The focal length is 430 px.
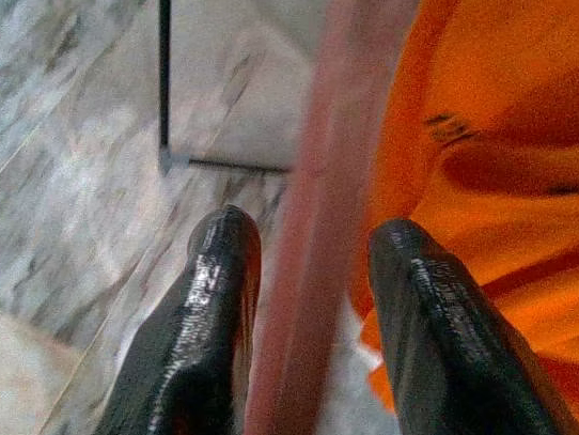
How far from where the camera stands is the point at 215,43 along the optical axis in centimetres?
94.9

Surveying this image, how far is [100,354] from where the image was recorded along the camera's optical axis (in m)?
0.688

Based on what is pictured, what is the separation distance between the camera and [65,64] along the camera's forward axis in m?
0.856

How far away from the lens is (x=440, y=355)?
0.204ft

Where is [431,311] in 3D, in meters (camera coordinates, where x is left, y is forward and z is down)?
(-0.022, 0.067, 0.014)

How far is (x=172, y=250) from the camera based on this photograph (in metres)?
0.770

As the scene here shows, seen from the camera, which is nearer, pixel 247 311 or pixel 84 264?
pixel 247 311

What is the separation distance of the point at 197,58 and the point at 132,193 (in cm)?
34.1

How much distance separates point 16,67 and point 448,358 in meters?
1.004

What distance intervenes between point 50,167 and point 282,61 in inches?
20.94

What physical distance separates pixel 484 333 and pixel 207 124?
0.863 m

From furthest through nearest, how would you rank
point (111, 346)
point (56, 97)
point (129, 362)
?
point (56, 97)
point (111, 346)
point (129, 362)

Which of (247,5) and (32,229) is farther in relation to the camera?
(247,5)

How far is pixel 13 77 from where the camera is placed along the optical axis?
0.823m

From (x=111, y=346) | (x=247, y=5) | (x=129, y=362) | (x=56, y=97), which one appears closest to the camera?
(x=129, y=362)

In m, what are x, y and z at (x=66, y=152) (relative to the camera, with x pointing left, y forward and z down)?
(0.416, 0.792, -0.121)

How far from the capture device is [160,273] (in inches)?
29.60

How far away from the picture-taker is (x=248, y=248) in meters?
0.082

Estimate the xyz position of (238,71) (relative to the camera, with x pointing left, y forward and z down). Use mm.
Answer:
(110, 937, -317)

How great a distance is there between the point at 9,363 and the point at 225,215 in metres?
0.737

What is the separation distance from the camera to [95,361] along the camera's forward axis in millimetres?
683
